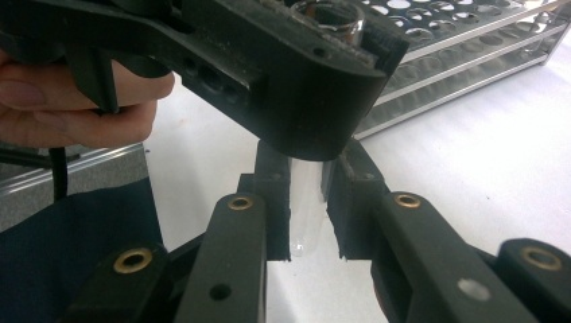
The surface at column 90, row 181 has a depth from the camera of 113.0 centimetres.
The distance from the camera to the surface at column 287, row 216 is 8.0 centimetres.
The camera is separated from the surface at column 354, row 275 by 17.3 centimetres.
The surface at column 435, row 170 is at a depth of 21.9 centimetres.
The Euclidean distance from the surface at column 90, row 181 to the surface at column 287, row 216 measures 129.4 centimetres.
